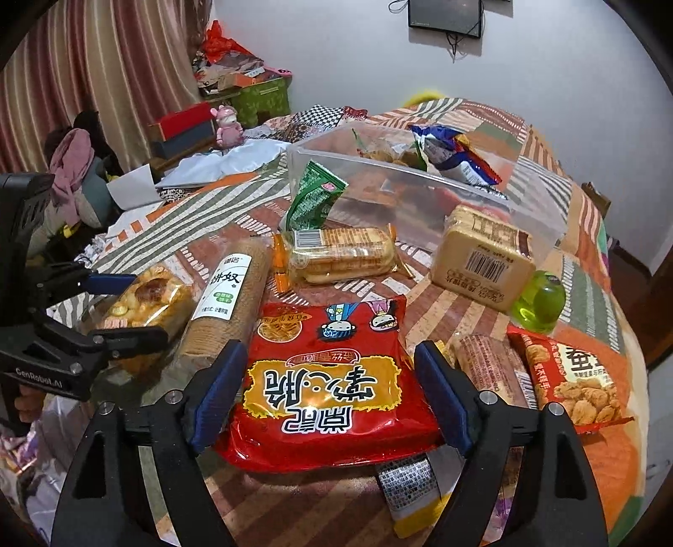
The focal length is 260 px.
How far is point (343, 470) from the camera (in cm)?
9.5
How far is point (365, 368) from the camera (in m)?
0.10
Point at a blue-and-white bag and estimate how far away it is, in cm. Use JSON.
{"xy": [446, 152], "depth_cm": 20.7}
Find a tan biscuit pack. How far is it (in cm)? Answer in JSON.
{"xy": [484, 261], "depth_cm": 15.8}
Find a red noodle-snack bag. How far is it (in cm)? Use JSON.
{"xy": [332, 379], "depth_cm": 9.7}
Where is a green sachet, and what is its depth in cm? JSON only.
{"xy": [313, 200], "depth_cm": 19.8}
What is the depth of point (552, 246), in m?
0.15
